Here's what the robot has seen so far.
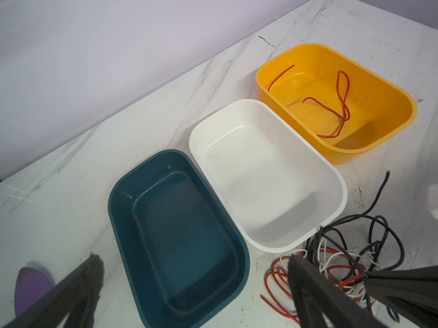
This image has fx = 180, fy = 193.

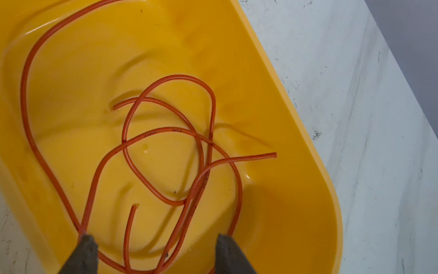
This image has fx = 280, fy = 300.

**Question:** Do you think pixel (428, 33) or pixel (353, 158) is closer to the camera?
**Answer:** Pixel (353, 158)

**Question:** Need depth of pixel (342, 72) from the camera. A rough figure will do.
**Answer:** 350 millimetres

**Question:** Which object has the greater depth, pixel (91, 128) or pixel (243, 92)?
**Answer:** Pixel (243, 92)

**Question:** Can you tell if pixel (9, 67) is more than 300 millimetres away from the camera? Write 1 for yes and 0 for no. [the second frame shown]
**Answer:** 0

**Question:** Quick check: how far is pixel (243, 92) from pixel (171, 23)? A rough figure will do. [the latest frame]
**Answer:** 78 millimetres

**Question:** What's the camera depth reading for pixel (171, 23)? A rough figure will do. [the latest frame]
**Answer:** 216 millimetres

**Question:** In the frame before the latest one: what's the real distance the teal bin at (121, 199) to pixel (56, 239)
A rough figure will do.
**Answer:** 185 millimetres

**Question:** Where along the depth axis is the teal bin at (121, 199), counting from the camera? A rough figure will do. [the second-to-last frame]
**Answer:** 326 millimetres

